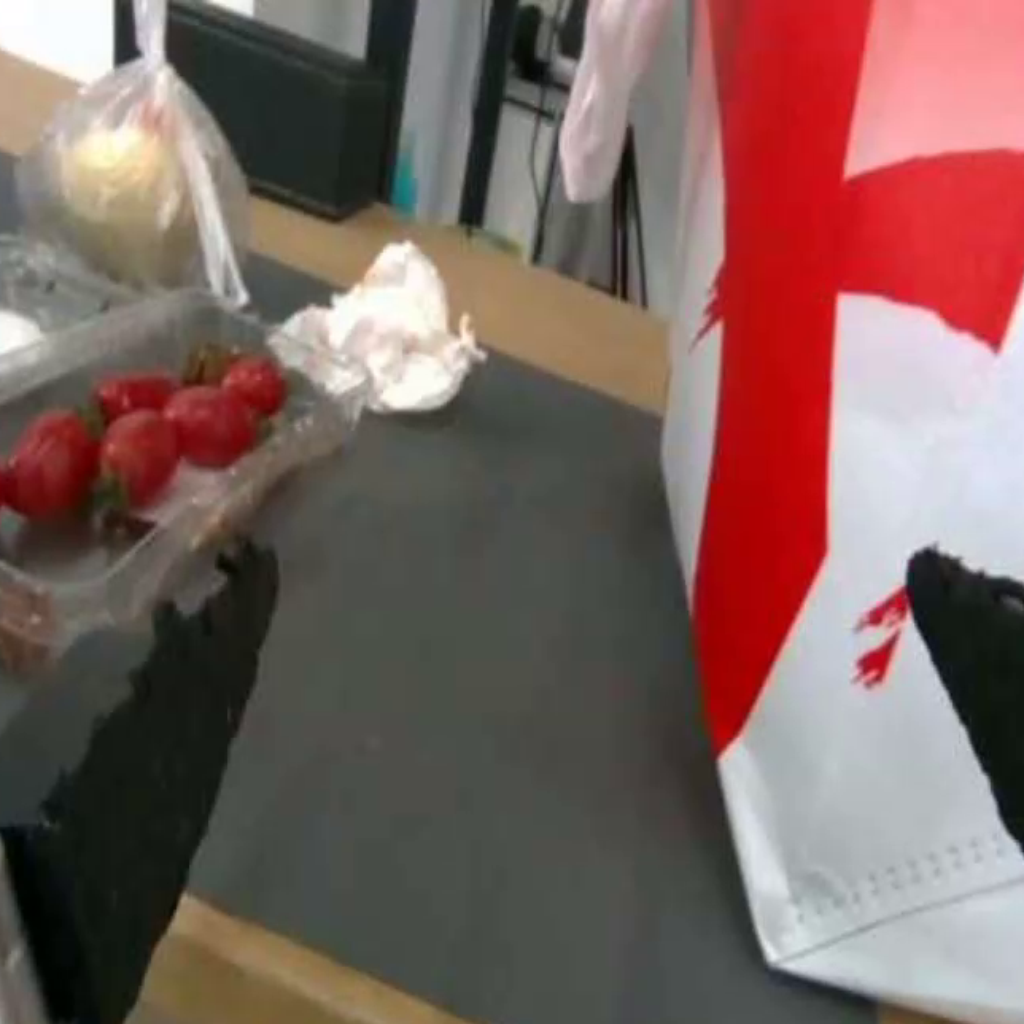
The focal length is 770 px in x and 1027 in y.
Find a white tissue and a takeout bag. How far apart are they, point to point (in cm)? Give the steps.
White tissue: pixel (387, 323), depth ≈ 42.8 cm
Takeout bag: pixel (132, 180), depth ≈ 40.5 cm
Offset in the image plane ≈ 14.1 cm
Depth offset = 42.8 - 40.5 = 2.3 cm
Distance = sqrt(offset in the image plane^2 + depth offset^2) = sqrt(14.1^2 + 2.3^2) = 14.3 cm
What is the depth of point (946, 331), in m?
0.177
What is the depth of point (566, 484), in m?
0.429
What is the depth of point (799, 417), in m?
0.210
